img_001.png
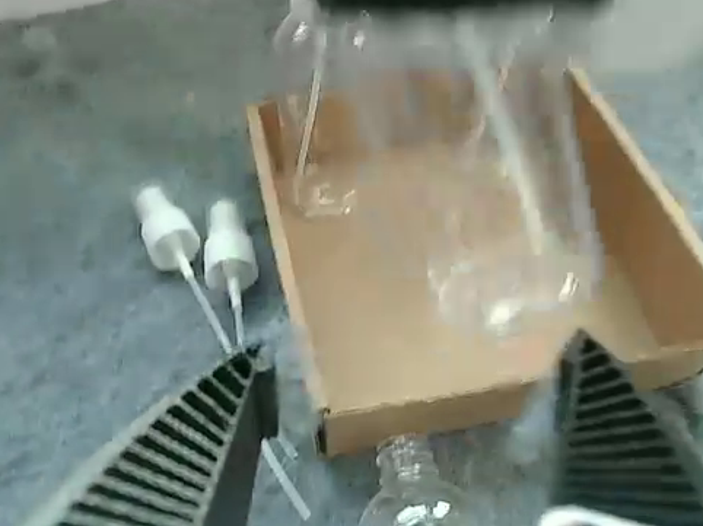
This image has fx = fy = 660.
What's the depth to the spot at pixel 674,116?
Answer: 34.7 cm
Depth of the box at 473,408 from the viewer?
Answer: 23.2 cm
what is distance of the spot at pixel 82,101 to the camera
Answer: 35.2 cm
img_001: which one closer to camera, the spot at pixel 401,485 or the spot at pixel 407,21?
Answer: the spot at pixel 407,21
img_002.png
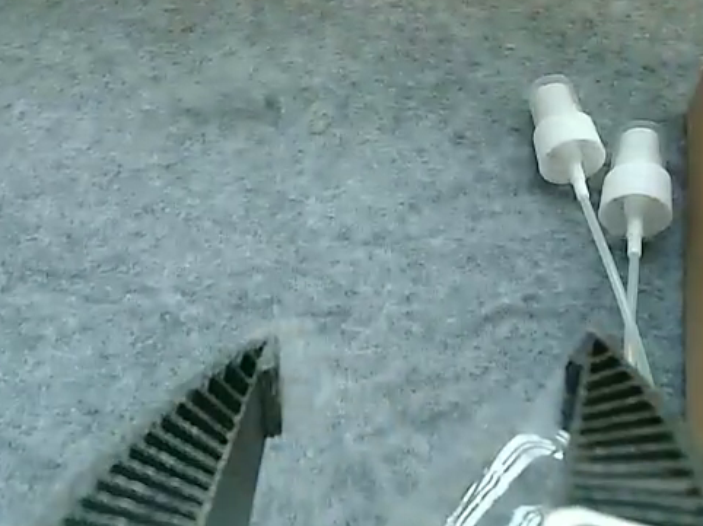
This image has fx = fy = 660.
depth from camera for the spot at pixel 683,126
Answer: 26.9 cm
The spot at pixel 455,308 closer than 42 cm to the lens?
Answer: yes
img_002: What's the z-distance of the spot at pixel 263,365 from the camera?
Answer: 12.3 cm
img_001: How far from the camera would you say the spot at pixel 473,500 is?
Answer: 23.5 cm
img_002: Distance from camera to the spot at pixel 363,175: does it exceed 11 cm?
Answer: yes
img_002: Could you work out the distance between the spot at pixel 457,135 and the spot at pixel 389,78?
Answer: 4.2 cm
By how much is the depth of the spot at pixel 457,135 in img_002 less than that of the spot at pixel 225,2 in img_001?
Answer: 13.9 cm
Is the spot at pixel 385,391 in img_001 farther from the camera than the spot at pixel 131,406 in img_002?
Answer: yes
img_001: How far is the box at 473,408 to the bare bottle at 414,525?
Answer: 4.5 cm
